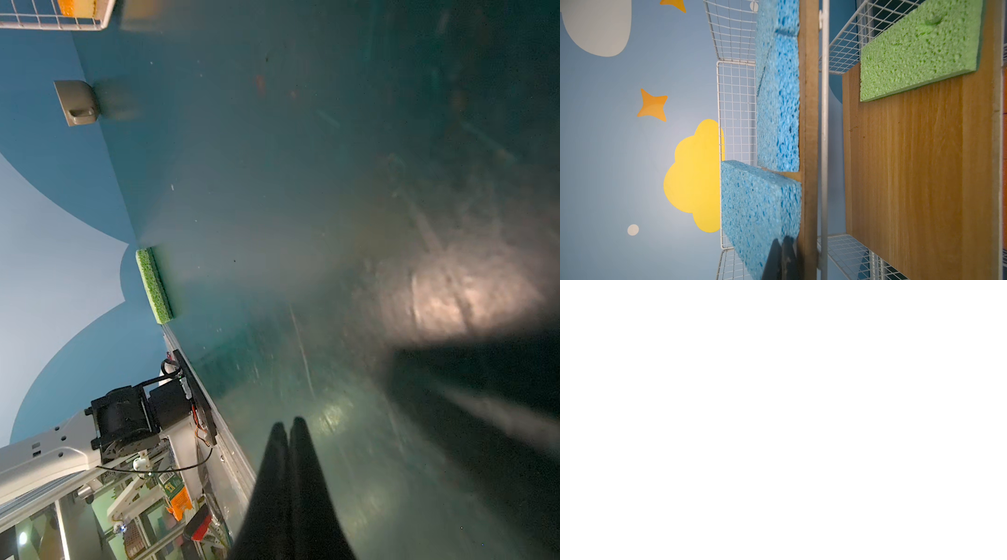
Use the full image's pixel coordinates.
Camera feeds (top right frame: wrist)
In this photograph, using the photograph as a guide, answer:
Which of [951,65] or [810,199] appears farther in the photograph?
[951,65]

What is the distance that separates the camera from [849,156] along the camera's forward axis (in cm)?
29.3

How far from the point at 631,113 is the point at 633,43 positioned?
0.143m

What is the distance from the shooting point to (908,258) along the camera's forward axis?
0.192 meters

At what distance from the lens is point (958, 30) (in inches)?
5.12

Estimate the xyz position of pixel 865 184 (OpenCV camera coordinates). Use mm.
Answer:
(140, 45, 258)

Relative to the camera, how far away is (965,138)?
143 mm

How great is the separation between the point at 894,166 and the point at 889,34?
15.0 centimetres

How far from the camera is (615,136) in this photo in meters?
0.330

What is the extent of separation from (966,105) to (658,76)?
0.505m

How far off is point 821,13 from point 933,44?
0.134 meters

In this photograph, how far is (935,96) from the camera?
0.535 ft

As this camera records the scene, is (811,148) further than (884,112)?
No

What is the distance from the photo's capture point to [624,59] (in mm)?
338

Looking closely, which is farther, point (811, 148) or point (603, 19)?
point (603, 19)

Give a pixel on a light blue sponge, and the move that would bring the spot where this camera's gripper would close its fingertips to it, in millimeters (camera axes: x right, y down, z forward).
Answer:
(761, 213), offset (-12, -15, 10)

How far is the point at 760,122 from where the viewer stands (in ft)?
0.521

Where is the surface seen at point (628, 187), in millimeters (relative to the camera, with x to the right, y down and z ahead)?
(-323, 61, 333)
